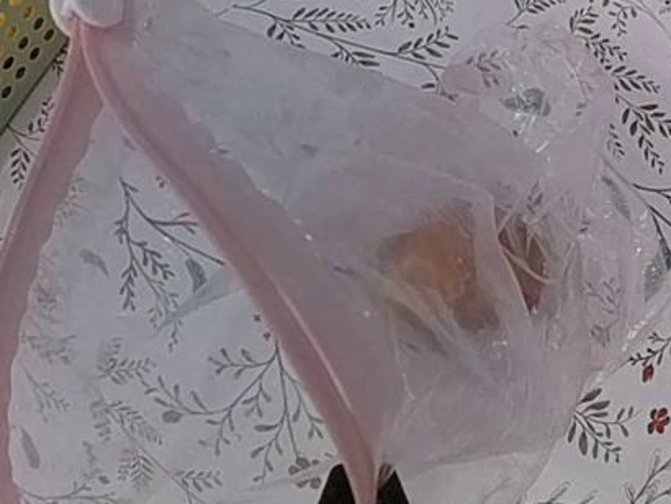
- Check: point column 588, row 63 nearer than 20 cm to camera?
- Nope
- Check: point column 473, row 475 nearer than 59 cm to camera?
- Yep
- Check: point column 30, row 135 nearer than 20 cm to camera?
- Nope
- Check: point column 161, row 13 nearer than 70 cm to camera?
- Yep
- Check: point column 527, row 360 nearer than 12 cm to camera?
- Nope
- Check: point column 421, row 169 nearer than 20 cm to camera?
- Nope
